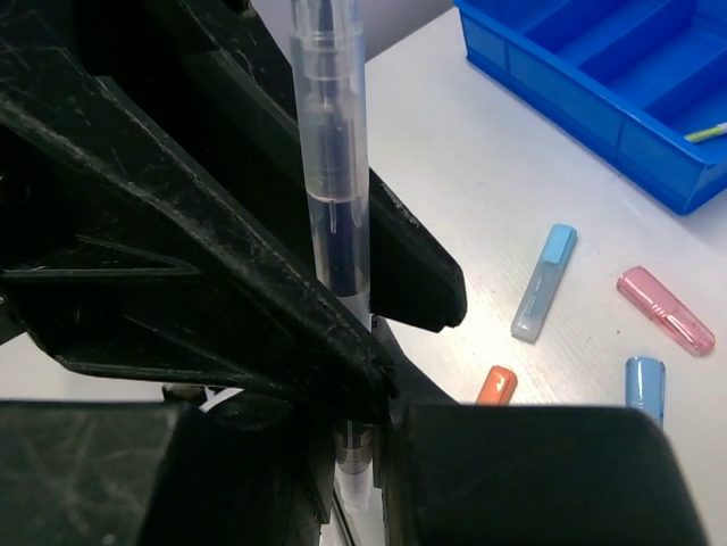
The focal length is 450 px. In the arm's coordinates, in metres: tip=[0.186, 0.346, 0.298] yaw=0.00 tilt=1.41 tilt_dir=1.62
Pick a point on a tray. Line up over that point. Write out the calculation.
Tray: at (613, 114)
Spot straight below the gripper: (355, 327)
Error right in the image ~ 0.162 m
Error up in the image ~ 0.260 m
Image right, in the arm's axes = (cos(yaw), sin(yaw)) = (cos(0.00), sin(0.00)) = (1.000, 0.000)
Image up, in the arm's axes = (-sin(yaw), cos(yaw)) = (0.000, 1.000)
Move = error right * image right + error up * image up = 0.162 * (1.000, 0.000) + 0.260 * (0.000, 1.000) = (0.162, 0.260) m
Target = tip + move = (0.186, 0.346) + (0.162, 0.260) = (0.348, 0.606) m
Length of the move = sqrt(0.162**2 + 0.260**2) = 0.306 m
Lined up before the move (within 0.02 m)? 0.306 >= 0.02, so no
